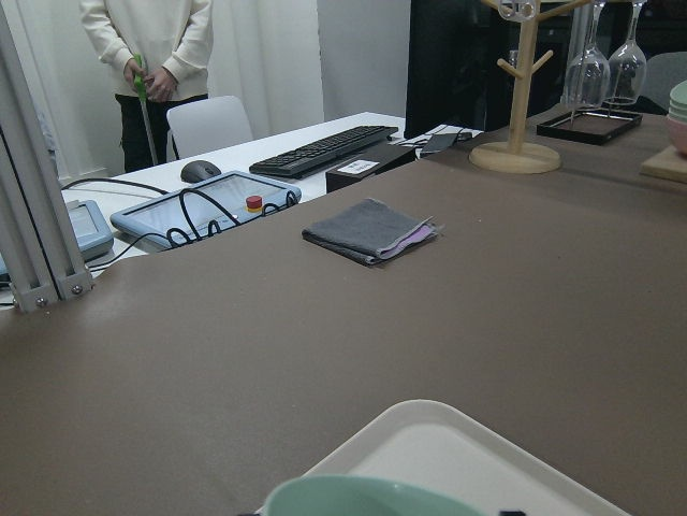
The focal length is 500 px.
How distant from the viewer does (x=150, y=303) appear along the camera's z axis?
493 millimetres

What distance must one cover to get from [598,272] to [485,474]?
29.8 cm

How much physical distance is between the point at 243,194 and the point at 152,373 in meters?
0.611

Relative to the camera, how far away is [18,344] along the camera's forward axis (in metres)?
0.440

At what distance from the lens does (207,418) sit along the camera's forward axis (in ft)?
1.168

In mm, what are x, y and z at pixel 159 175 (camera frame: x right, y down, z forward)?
(-436, -201, 1180)

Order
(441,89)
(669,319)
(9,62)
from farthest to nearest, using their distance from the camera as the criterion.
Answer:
(441,89) → (669,319) → (9,62)

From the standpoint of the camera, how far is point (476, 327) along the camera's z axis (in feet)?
1.446

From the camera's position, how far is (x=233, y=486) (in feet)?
1.004

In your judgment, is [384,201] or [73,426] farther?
[384,201]

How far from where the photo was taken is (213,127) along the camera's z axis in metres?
1.871

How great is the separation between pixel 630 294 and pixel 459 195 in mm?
296

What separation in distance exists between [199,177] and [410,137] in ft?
1.605

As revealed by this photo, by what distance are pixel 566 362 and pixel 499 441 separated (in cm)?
11.7

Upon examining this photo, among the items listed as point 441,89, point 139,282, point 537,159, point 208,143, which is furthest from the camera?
point 208,143

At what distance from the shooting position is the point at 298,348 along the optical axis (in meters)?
0.422

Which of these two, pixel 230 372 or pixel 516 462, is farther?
pixel 230 372

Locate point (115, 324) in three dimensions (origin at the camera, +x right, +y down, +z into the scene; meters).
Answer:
(-0.212, 0.058, 0.462)

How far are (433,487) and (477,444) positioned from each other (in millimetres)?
45

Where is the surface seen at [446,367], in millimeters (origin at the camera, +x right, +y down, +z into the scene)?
(81, 84, 395)

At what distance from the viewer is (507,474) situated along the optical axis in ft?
0.998

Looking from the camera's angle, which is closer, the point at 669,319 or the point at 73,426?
the point at 73,426

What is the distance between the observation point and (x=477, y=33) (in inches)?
40.21
